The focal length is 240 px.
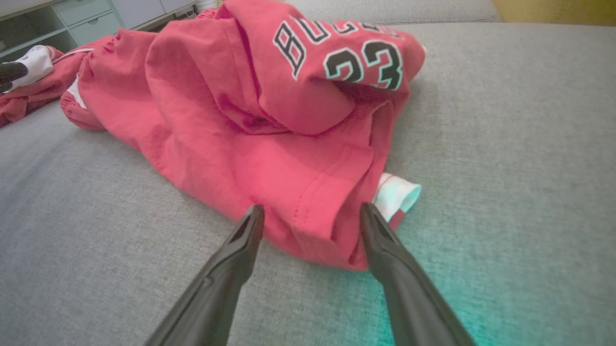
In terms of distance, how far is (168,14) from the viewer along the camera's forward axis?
2.246 meters

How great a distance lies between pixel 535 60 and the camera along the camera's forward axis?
0.176 m

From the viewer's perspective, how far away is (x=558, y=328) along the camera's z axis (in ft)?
0.249

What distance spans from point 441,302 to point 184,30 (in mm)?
180

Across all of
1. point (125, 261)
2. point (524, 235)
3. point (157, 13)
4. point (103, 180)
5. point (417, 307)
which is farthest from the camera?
point (157, 13)

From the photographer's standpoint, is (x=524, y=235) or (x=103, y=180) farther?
(x=103, y=180)

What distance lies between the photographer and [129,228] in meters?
0.137

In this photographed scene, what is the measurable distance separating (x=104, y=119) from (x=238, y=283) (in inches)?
7.21

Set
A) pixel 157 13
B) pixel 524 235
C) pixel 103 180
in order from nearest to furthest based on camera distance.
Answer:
pixel 524 235 → pixel 103 180 → pixel 157 13

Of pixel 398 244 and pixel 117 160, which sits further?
pixel 117 160

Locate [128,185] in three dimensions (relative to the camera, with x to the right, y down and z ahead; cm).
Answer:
(-12.2, -0.4, 15.8)

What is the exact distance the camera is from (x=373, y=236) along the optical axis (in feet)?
0.283

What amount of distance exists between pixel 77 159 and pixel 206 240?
0.165 meters

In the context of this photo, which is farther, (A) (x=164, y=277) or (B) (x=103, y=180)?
(B) (x=103, y=180)

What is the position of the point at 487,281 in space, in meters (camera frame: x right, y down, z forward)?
(0.068, 0.034, 0.088)

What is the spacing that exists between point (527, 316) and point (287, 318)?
87 millimetres

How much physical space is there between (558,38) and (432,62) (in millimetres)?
139

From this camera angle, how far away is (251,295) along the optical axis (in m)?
0.102

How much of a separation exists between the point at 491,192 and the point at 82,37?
253.8 centimetres

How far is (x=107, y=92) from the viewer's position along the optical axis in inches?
7.39

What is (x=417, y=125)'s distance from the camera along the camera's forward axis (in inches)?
5.66

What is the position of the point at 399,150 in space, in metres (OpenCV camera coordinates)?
(0.051, -0.024, 0.134)

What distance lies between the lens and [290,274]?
104 mm
